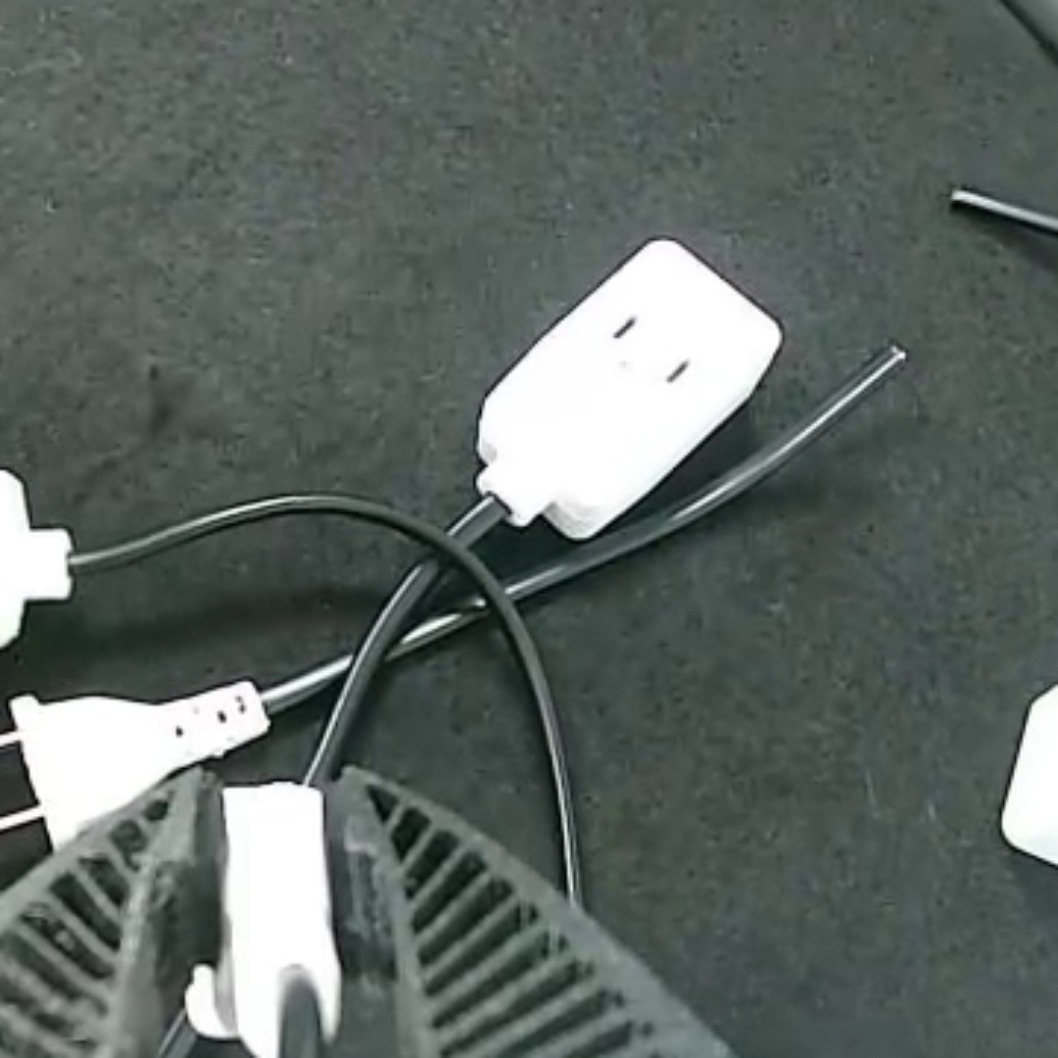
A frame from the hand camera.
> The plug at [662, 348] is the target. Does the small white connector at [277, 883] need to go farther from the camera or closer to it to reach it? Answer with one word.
farther
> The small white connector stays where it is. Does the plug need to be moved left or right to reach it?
left
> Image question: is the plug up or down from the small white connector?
up
